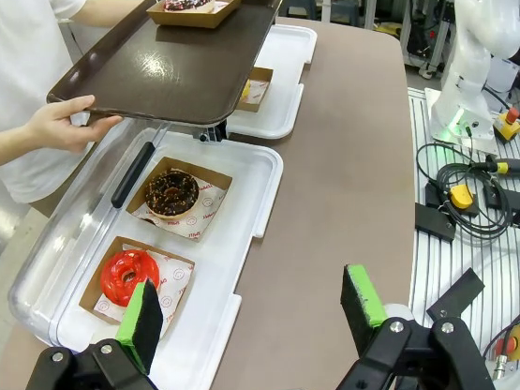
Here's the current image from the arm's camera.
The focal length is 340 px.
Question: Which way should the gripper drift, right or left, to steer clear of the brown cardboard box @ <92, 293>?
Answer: right

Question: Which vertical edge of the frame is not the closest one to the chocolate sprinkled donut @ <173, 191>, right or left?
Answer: right

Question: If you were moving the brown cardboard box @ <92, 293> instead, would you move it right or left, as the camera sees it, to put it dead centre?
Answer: right

